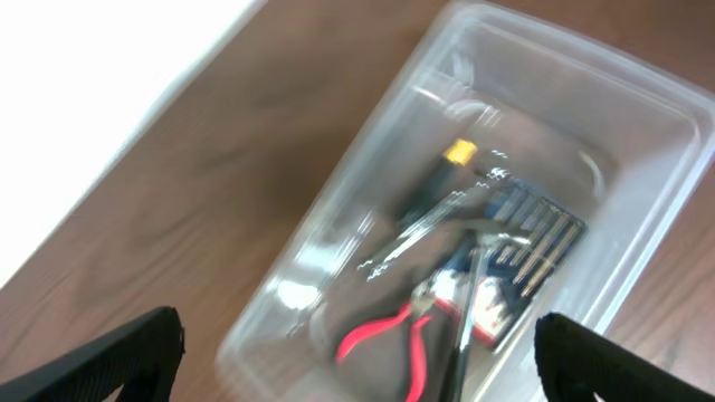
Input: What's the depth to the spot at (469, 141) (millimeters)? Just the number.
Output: 333
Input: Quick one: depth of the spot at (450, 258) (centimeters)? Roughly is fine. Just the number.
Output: 31
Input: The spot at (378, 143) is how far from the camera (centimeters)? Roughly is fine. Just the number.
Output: 35
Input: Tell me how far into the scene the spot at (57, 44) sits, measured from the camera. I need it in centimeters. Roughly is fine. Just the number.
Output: 30
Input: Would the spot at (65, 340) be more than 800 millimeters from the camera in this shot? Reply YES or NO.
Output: NO
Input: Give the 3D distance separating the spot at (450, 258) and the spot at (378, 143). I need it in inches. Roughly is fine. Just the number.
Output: 5
